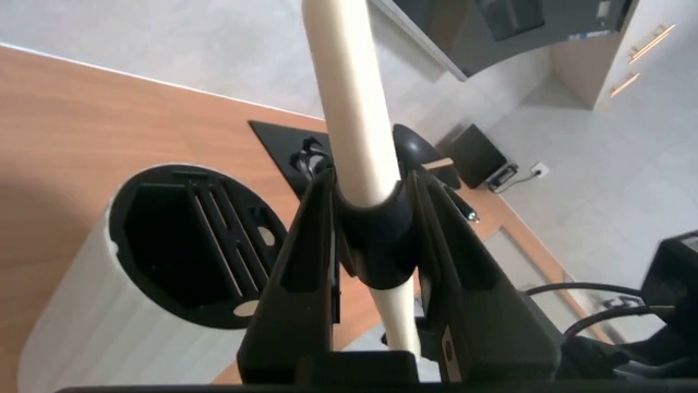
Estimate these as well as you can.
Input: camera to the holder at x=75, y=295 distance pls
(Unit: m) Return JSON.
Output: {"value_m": 0.219}
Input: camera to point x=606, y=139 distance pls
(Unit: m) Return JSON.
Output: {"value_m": 1.742}
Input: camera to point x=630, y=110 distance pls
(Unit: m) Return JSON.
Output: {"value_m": 1.688}
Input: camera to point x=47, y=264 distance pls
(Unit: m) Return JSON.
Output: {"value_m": 0.336}
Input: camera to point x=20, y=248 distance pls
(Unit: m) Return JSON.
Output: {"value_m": 0.329}
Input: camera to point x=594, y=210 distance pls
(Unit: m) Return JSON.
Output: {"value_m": 1.742}
